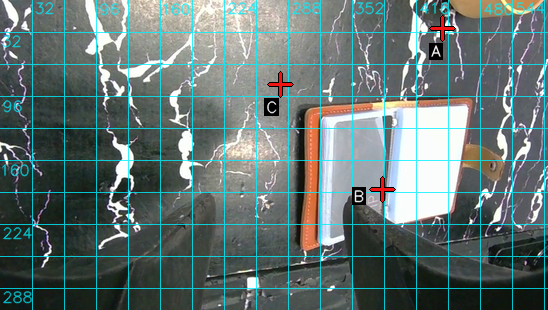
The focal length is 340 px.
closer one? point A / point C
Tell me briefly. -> Closer: point C
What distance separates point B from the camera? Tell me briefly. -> Depth: 254 mm.
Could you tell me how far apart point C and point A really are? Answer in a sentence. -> It comes to 144 mm.
